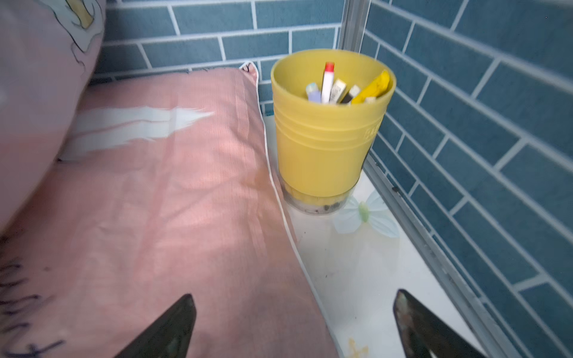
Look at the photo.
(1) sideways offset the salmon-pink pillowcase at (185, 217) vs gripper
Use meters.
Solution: Left: 0.089 m.
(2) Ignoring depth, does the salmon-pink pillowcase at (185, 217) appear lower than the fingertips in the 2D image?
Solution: No.
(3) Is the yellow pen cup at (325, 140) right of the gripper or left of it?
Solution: Right.
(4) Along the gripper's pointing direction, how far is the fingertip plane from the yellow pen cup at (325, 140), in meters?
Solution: Approx. 0.114 m.
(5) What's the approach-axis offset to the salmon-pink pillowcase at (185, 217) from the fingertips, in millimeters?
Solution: Approx. 81 mm.
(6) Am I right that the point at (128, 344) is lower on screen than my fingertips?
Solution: Yes.
